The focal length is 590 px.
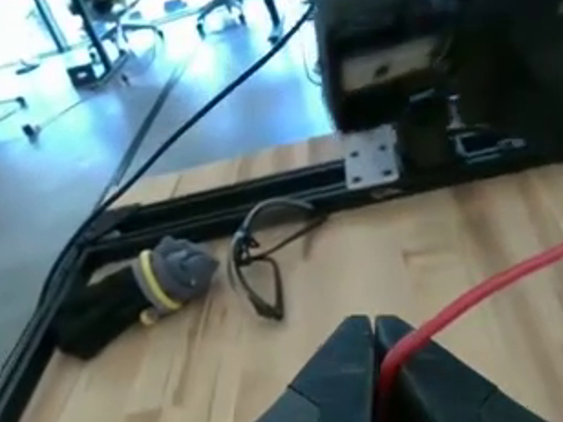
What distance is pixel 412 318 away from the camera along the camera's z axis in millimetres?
439

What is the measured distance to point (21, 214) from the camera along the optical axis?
324.7 cm

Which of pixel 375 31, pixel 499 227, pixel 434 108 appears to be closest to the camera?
pixel 375 31

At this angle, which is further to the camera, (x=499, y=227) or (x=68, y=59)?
(x=68, y=59)

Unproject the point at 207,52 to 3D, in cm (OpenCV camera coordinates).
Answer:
(-58.7, -128.1, 493.0)

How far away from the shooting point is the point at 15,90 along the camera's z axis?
5.172m

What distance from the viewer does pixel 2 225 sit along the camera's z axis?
10.393 feet

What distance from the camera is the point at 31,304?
7.845 feet

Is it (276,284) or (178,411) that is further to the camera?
(276,284)

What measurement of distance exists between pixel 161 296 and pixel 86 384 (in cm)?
9.3

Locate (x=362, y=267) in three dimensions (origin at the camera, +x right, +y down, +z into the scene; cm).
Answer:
(7.2, 5.0, 51.1)

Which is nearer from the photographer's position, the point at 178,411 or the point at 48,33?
the point at 178,411

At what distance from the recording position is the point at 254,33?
4.937 m

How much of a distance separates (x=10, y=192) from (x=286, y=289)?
3.437m

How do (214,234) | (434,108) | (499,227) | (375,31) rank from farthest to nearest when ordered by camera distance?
(214,234)
(434,108)
(499,227)
(375,31)

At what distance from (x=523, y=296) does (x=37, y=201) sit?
3274mm

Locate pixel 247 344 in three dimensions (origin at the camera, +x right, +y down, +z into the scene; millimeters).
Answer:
(-26, 107, 474)

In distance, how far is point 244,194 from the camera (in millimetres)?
648

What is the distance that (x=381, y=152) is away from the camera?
0.624 metres

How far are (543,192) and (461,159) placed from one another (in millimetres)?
86

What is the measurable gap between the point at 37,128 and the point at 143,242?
423.6 cm

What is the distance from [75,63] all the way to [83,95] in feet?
1.139

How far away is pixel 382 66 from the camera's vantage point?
8.30 inches
